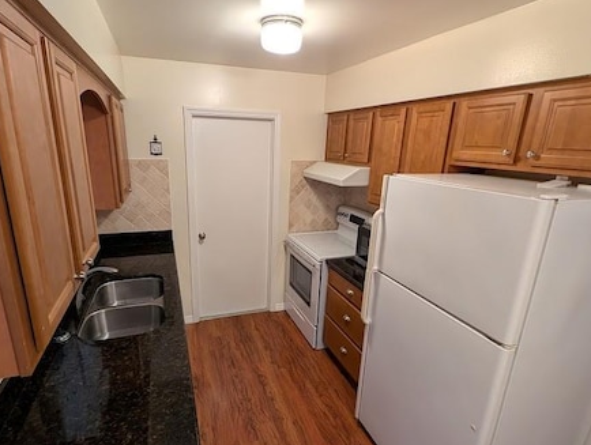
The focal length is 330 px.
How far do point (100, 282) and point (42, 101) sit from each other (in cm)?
150

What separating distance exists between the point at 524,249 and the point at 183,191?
2.48m

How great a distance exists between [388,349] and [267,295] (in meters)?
1.83

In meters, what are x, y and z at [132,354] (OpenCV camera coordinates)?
(-0.73, 0.59, 1.37)

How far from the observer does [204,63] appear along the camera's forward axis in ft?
8.84

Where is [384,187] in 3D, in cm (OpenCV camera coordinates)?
(47, -18, 179)

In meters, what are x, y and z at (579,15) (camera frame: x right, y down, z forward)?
(1.09, -0.80, 1.38)

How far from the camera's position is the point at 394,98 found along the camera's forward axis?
232 centimetres

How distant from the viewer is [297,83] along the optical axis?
9.98ft

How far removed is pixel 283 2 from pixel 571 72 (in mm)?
1244

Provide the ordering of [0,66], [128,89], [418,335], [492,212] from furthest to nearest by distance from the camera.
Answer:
[128,89] > [418,335] > [492,212] > [0,66]

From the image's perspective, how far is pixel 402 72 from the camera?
224cm

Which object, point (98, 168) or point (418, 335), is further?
point (98, 168)

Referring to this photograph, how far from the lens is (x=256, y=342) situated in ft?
9.60

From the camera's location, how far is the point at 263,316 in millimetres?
3356

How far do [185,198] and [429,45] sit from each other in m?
2.13

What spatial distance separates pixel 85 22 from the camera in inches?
50.7

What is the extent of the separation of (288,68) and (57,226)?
2451mm

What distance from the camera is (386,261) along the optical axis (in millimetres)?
1791

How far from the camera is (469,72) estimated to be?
5.95ft

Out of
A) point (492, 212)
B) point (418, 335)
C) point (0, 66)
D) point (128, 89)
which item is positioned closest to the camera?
point (0, 66)

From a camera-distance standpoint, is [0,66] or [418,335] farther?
[418,335]
